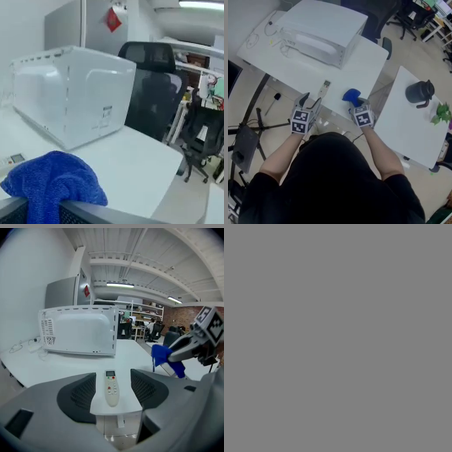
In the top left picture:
depth from camera for the bunched blue cloth at (x=51, y=196)
(Unit: millimeters)
79 mm.

Judging from the image, how far is the spot at pixel (x=25, y=47) from the bunched blue cloth at (x=51, y=196), in millimeters?
1245 mm.

Which of the spot at pixel (x=128, y=193) or the spot at pixel (x=10, y=216) is the shorter distance from the camera?
The spot at pixel (x=10, y=216).

Calculate the distance from the spot at pixel (x=10, y=216) to the spot at pixel (x=145, y=184). (Unit: millimeters)
299 mm.

How far from the camera would you say the spot at pixel (x=112, y=150) is, in millimeters?
389 mm.

